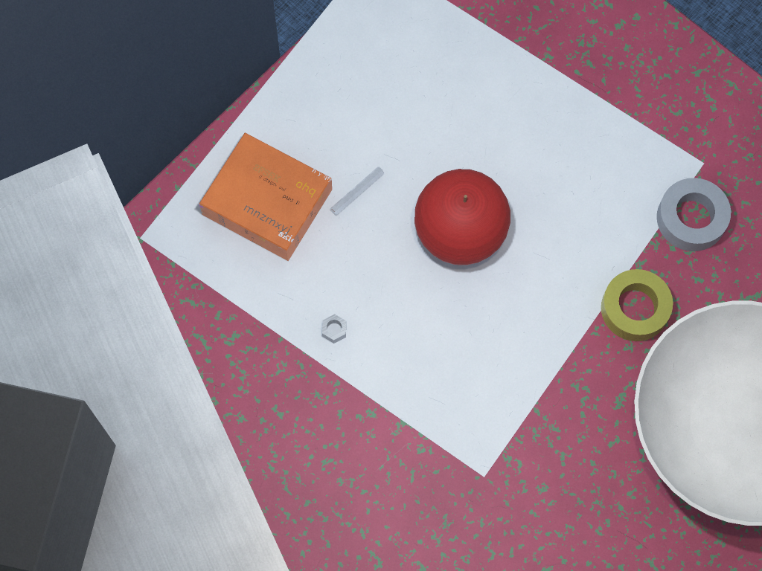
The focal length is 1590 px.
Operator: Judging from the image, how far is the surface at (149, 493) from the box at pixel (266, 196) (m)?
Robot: 0.55 metres
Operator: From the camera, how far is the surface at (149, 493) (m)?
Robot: 0.78 metres
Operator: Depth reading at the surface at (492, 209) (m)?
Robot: 1.26 metres
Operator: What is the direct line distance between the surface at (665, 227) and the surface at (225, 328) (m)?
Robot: 0.37 metres
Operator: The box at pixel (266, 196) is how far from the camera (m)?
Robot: 1.31 metres
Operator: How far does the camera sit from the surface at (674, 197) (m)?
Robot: 1.32 metres
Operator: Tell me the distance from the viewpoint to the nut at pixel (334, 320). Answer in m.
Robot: 1.30 metres
